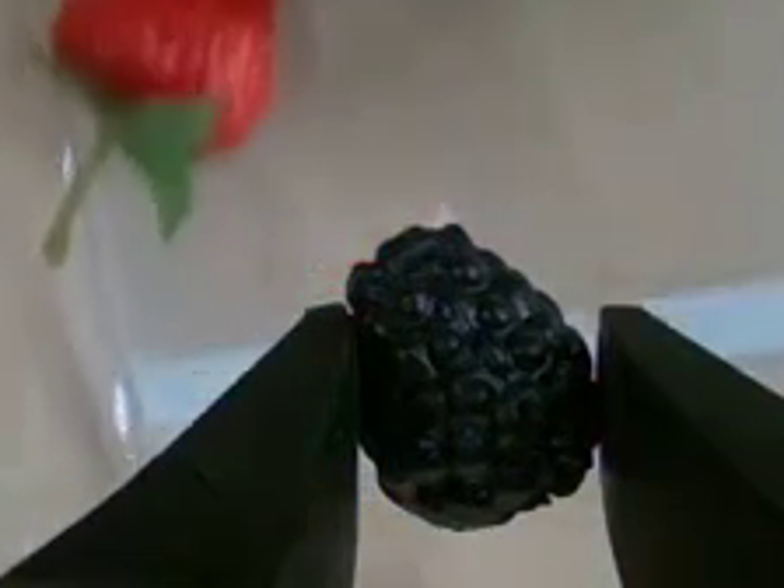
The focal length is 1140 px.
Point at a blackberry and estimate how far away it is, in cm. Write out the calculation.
Location: (481, 404)
Edge pixels: (460, 227), (490, 523)
Size in pixels = sqrt((490 - 460)^2 + (523 - 227)^2) = 298 px
Real size: about 2.7 cm
Depth = focal length * real size / size in pixels = 1140 * 2.7 / 298 = 10.3 cm
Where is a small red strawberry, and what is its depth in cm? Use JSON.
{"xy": [162, 36], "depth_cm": 14.6}
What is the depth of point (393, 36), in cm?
17.5
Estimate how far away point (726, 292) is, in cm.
17.9
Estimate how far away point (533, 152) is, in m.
0.18
